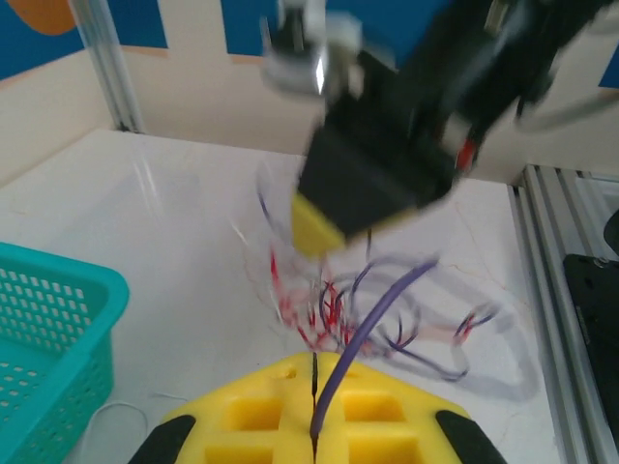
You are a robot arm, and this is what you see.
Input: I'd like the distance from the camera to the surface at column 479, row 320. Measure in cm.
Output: around 36 centimetres
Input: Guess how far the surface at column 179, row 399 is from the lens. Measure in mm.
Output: around 306 millimetres
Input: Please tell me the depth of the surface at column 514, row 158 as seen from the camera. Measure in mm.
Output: around 590 millimetres
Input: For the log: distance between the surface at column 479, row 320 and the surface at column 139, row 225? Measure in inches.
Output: around 16 inches
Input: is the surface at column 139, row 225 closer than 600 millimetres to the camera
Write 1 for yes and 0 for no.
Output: 1
